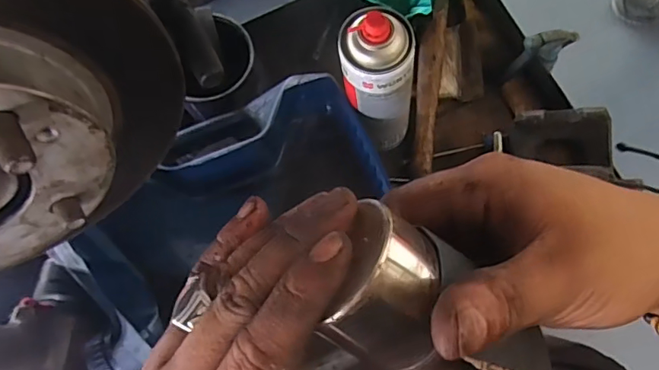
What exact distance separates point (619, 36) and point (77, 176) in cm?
152.2

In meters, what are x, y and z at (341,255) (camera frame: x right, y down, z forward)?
(0.004, 0.023, 0.167)

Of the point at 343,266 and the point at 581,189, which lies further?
the point at 581,189

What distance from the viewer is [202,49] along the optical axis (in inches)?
10.86

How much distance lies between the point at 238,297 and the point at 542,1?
1.651 meters

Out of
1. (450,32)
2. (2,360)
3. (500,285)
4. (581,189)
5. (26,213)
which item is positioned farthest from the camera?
(450,32)

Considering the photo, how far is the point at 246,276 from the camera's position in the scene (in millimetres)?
177

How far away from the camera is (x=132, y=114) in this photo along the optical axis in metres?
0.291

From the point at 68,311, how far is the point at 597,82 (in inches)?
54.68

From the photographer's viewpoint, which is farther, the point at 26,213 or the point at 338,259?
the point at 26,213

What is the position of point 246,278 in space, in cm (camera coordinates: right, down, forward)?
(-2.7, 3.1, 17.6)

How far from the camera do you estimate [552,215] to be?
0.181 metres

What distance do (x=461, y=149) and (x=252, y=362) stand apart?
477mm

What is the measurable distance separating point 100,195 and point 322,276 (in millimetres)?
167

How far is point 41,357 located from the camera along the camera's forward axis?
49.9cm

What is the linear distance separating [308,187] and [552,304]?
554 mm

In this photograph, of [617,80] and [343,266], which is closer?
[343,266]

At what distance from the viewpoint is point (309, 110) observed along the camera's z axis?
0.600 m

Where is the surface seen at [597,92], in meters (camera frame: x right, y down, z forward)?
(0.758, -0.261, 1.395)

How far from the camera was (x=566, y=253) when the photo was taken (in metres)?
0.174

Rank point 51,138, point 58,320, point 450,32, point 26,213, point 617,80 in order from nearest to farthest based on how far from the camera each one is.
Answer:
point 51,138, point 26,213, point 58,320, point 450,32, point 617,80

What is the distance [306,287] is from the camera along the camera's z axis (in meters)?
0.164

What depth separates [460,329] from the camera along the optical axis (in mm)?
146
